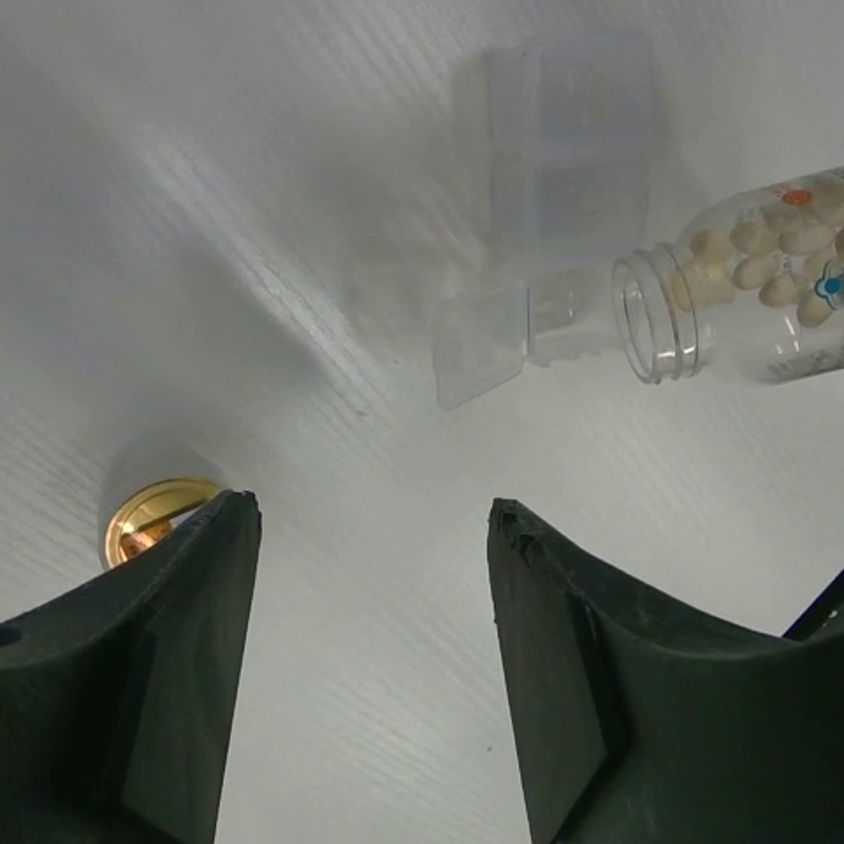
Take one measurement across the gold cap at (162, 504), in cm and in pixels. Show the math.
Real size ≈ 3.0 cm
Endpoints: (103, 552), (195, 478)
Apparent size = √((195 − 103)² + (552 − 478)²) = 118 px
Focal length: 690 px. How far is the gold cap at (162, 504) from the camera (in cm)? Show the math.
Depth = focal length × real size / apparent size = 690 × 3.0 / 118 = 17.5 cm
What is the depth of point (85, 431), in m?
0.178
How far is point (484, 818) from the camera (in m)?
0.286
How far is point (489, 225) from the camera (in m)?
0.205
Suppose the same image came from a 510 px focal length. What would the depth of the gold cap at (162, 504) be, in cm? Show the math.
Depth = focal length × real size / apparent size = 510 × 3.0 / 118 = 13.0 cm
